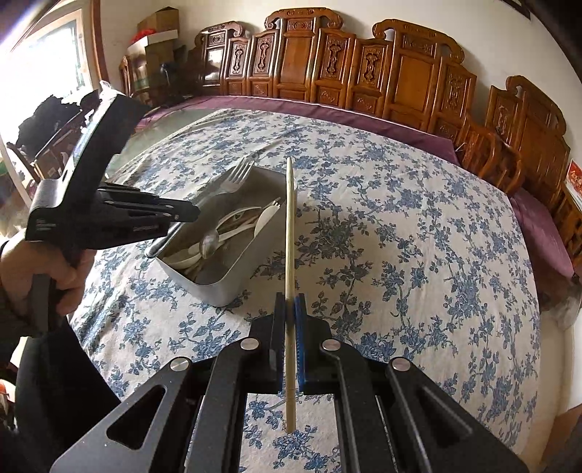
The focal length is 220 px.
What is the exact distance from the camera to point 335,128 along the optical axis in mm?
591

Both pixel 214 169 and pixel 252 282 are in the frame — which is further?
pixel 214 169

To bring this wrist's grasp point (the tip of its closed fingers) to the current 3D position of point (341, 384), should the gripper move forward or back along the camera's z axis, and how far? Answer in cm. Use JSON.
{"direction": "back", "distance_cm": 6.9}

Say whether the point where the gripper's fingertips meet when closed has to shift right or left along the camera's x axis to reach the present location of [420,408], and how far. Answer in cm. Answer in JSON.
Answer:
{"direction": "right", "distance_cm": 3.7}

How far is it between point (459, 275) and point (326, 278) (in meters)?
0.220

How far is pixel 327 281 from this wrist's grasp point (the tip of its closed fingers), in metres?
0.156

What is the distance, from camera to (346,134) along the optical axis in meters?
0.563

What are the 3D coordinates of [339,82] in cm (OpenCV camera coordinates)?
(28.6, -93.3, 101.1)

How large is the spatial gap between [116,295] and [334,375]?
32.8 cm

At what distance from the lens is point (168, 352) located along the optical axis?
0.212 m

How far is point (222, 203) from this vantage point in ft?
1.156

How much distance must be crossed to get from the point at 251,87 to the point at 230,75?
9.22 inches

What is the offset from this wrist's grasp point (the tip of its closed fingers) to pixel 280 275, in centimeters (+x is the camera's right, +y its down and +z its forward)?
(-1.3, 0.1, 15.3)

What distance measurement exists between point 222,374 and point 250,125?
0.683 meters

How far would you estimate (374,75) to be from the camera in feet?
2.957

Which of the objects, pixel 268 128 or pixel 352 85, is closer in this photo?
pixel 268 128

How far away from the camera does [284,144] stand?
1.675ft

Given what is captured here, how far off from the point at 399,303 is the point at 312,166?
316 mm

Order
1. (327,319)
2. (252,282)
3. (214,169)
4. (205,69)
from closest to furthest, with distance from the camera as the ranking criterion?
(327,319)
(252,282)
(214,169)
(205,69)

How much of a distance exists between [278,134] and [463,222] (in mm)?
495

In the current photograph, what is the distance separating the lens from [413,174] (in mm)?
445

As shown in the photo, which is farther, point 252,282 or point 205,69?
point 205,69

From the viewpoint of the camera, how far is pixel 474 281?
0.267 m

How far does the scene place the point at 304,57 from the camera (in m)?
1.001

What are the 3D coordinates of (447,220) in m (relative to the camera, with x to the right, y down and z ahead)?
(0.303, -0.048, 0.350)

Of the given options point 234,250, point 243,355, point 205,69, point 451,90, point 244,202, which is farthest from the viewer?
point 205,69

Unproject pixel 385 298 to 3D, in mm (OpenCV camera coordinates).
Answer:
(121, 66, 260)
